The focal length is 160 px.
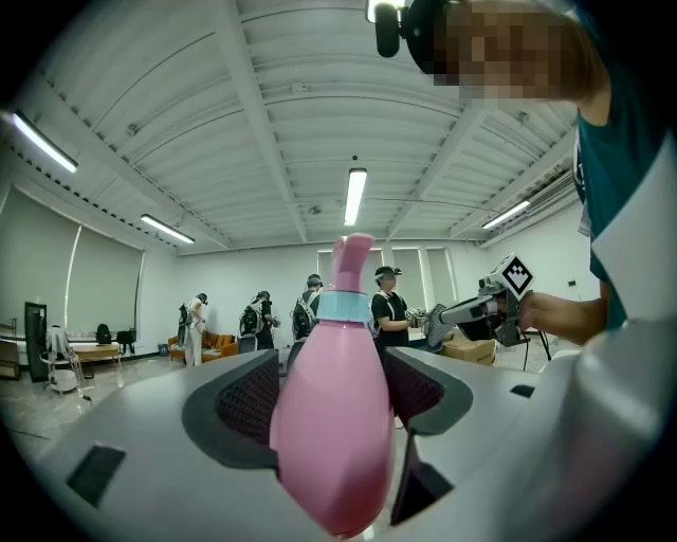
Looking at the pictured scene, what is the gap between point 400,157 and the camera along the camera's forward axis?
1722mm

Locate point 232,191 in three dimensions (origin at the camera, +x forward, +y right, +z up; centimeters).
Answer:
(201.4, -161.4, 120.6)

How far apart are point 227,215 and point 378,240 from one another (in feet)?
11.52

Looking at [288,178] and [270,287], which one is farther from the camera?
[270,287]

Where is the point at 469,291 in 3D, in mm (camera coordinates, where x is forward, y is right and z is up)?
(3954, 3861, -626)

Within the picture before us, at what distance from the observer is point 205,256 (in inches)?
143.61

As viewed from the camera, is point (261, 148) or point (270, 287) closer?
point (261, 148)

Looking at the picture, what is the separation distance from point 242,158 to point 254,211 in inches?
47.31

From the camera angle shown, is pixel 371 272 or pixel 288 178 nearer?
pixel 288 178

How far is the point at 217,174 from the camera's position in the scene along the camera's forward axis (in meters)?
1.64

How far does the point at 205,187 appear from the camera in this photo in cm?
180.4

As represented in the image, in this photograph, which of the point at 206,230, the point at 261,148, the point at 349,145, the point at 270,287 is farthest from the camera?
the point at 270,287

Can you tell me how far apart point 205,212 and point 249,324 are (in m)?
2.20

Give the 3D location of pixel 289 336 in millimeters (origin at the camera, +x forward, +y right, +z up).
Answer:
(3491, -1154, -1533)

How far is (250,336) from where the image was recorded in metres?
2.04

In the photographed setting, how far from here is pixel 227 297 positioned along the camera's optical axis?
3.52 m

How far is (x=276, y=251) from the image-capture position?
12.683 ft

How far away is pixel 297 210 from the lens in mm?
2610

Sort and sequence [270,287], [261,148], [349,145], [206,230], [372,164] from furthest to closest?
[270,287], [206,230], [372,164], [349,145], [261,148]

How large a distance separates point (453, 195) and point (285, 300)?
4193 mm

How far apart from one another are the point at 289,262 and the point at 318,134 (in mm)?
2926

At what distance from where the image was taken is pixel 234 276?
3.64 m

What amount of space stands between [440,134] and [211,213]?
12.320 feet
